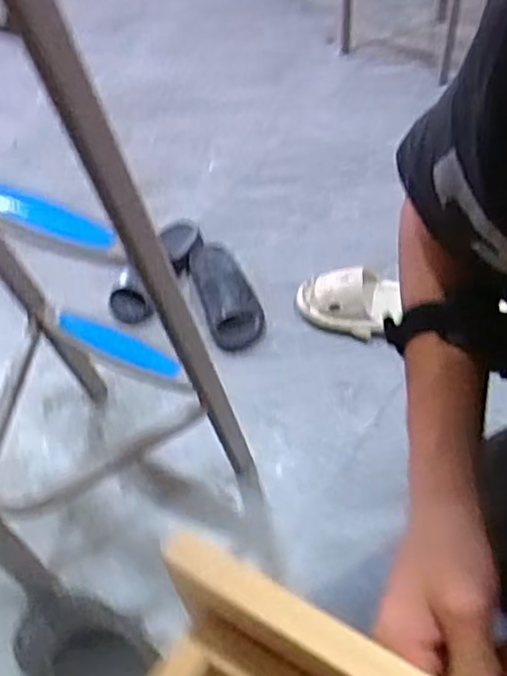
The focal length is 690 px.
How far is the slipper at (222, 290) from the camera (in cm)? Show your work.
Edge pixels: (204, 242), (247, 349)
Physical size across the view ~ 22.2 cm
Size in pixels = sqrt((247 - 204)**2 + (349 - 242)**2) = 115 px
Distance = focal length * physical size / size in pixels = 690 * 22.2 / 115 = 133.2 cm
